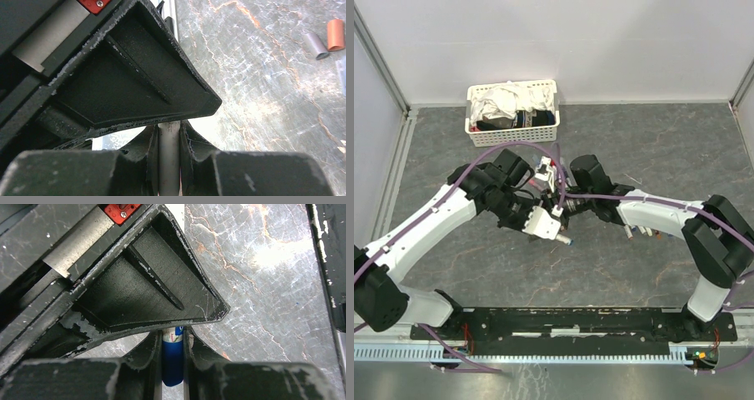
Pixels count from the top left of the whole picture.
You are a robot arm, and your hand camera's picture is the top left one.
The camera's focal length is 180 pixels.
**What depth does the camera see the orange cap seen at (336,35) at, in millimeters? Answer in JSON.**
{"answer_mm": 182}

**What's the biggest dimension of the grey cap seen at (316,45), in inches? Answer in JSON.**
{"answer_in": 1.3}

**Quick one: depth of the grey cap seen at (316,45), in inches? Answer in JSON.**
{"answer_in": 7.6}

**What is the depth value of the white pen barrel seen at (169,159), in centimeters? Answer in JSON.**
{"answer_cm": 11.2}

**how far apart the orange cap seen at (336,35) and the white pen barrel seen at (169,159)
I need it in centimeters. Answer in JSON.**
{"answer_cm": 21.2}

